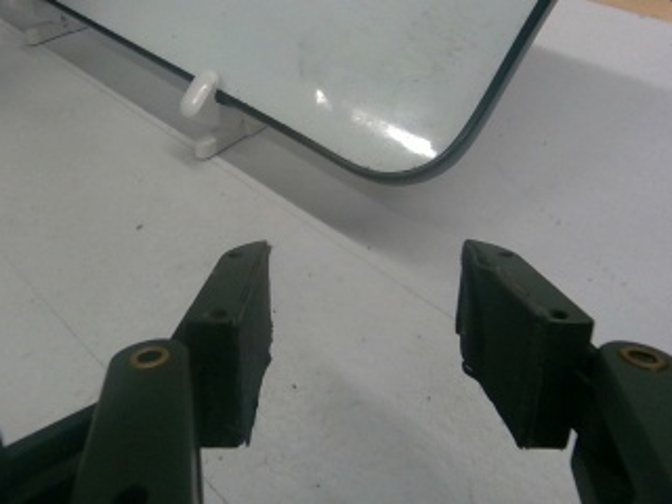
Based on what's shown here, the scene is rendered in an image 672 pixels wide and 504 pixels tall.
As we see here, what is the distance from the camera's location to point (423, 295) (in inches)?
6.76

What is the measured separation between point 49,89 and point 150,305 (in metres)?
0.168

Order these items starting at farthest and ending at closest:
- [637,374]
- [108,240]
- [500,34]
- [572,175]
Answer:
[572,175] → [108,240] → [500,34] → [637,374]

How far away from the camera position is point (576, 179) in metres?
0.214

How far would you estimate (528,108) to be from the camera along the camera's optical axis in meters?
0.248

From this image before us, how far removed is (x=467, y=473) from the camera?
0.134 metres

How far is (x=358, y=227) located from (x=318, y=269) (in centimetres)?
2.7

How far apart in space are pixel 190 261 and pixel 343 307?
6.3cm

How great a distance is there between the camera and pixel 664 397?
0.059 metres

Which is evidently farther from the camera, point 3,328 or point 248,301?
point 3,328

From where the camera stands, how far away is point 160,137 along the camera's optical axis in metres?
0.226

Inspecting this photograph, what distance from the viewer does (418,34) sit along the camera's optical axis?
0.541ft

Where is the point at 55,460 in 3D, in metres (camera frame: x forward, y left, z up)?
(0.060, 0.037, -0.028)

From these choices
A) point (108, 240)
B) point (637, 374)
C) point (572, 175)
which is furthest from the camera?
point (572, 175)

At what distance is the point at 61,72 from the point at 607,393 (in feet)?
1.007

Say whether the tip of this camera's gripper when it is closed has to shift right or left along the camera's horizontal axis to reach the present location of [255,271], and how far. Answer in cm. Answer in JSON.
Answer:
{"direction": "left", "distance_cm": 2.2}

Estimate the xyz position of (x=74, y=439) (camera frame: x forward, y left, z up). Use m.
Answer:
(0.061, 0.036, -0.026)

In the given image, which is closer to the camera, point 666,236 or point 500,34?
point 500,34

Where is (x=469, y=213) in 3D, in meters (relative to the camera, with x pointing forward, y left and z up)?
(0.198, -0.057, 0.017)

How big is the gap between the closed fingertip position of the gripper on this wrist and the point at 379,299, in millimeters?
60

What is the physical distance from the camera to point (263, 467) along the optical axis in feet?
0.435

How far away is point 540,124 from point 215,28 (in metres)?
0.168

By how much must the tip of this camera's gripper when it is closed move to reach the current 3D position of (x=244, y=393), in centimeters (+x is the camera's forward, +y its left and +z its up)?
(-3.7, 2.1, -1.7)

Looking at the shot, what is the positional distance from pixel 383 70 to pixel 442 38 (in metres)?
0.023

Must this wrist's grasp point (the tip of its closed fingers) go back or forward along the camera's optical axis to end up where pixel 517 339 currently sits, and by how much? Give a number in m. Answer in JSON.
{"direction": "back", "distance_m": 0.035}

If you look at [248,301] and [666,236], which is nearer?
[248,301]

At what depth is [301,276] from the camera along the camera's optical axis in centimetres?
17.6
